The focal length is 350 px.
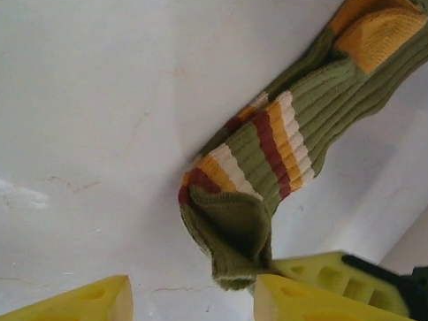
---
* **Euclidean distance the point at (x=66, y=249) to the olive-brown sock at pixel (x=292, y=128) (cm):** 13.6
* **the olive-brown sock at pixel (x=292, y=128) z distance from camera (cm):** 20.3
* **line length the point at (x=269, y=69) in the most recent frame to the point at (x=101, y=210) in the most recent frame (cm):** 10.8
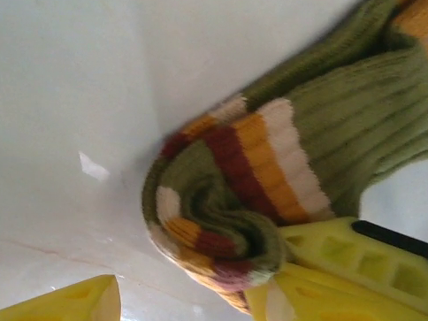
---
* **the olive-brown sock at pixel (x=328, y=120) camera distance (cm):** 11.5
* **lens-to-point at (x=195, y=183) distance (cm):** 10.5
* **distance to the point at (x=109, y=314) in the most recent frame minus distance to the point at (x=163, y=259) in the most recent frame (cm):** -5.6
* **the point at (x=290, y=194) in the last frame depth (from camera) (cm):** 12.5
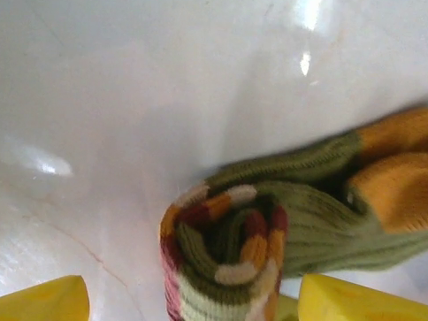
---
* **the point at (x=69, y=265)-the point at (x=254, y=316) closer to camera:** point at (x=254, y=316)
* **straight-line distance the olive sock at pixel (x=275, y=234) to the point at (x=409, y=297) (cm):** 26.3
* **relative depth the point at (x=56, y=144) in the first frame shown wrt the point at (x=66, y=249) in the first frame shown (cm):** -2.9
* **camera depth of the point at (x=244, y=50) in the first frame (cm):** 16.0
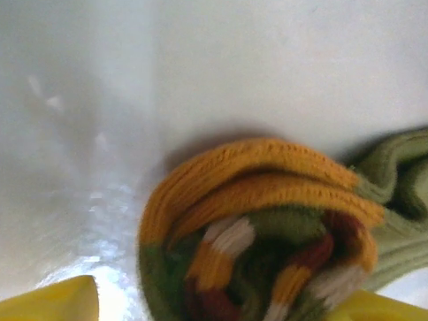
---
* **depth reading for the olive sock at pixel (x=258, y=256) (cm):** 7.7
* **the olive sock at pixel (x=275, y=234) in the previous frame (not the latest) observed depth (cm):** 9.8
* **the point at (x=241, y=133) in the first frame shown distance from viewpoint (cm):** 17.5
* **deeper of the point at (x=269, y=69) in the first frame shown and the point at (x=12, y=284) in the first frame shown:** point at (x=269, y=69) in the first frame shown
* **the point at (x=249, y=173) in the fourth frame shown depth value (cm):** 7.7
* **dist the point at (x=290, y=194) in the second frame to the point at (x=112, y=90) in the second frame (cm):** 7.2
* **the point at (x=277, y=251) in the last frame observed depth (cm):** 7.7
